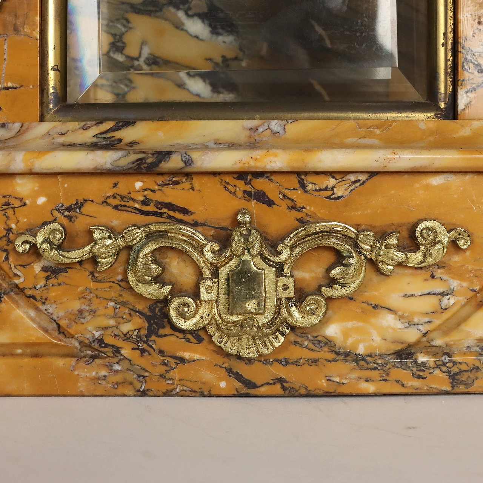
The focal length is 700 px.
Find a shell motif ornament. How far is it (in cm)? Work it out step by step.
Location: (248, 273)
Opposite edges: (22, 253), (468, 246)
Apparent span = √((468 - 22)² + (253 - 246)²) = 446 px
True span ≈ 13.8 cm
Distance from the camera = focal length · true span / apparent span = 700 · 13.8 / 446 = 21.7 cm
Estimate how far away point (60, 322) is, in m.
0.223
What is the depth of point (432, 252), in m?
0.217
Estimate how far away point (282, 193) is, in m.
0.219
